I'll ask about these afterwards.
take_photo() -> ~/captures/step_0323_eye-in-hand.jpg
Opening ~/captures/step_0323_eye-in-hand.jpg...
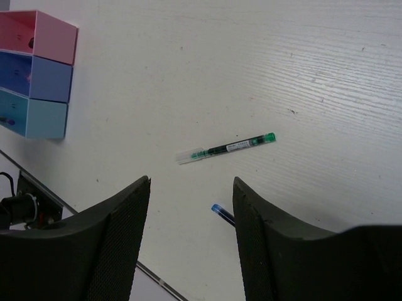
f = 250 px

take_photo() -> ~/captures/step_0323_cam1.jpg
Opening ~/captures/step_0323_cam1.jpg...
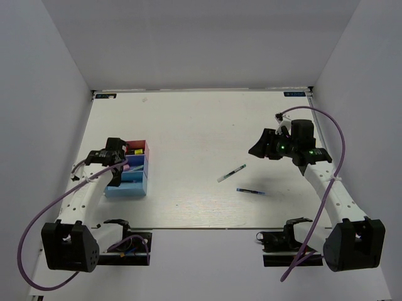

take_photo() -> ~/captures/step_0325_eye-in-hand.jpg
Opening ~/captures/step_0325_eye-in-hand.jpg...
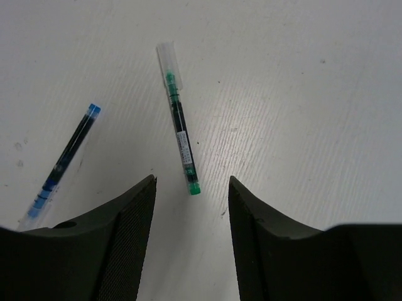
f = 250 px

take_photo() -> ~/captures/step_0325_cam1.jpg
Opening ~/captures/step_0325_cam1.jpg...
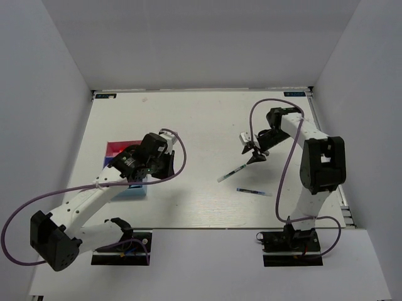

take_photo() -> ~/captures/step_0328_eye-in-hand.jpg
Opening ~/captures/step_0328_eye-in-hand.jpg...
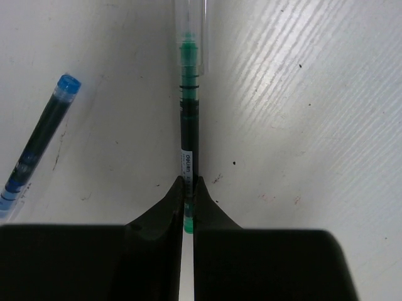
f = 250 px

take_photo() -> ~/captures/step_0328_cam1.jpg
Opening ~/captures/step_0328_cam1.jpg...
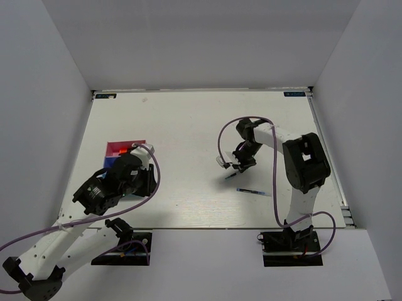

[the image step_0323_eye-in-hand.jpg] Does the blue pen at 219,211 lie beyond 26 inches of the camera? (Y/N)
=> N.
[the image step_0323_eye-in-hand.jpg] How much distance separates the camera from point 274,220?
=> Looking through the camera, point 274,220 is about 3.3 inches away.
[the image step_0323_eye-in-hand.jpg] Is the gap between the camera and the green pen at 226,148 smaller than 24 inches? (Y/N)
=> Y.
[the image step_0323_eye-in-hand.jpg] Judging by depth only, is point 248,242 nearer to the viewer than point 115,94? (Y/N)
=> Y.
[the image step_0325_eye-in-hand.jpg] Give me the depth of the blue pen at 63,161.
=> The range from the camera to the blue pen at 63,161 is 8.4 inches.
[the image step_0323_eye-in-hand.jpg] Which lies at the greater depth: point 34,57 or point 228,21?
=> Seen from the camera, of point 34,57 and point 228,21 the further one is point 34,57.
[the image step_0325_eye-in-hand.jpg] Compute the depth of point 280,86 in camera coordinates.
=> Point 280,86 is at a depth of 9.3 inches.
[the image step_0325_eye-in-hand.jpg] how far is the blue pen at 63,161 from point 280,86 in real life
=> The actual distance between point 280,86 and the blue pen at 63,161 is close to 8.3 inches.
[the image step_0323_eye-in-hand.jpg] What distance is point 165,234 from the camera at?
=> The z-distance from the camera to point 165,234 is 14.7 inches.
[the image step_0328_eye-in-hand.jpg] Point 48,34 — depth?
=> In camera coordinates, point 48,34 has a depth of 4.7 inches.
